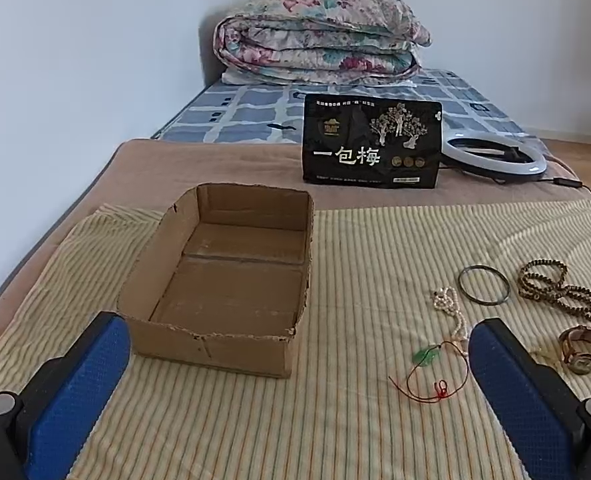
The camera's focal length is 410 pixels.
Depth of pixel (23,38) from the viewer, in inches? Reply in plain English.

The range from the camera to pixel (23,38) is 17.2 in.

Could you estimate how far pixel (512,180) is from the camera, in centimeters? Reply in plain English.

Pixel (512,180) is at a depth of 69.8 cm.

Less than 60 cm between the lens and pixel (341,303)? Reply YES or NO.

YES

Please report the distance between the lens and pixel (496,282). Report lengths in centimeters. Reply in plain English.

Looking through the camera, pixel (496,282) is about 46.9 cm away.

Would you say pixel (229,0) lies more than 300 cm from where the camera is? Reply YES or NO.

NO

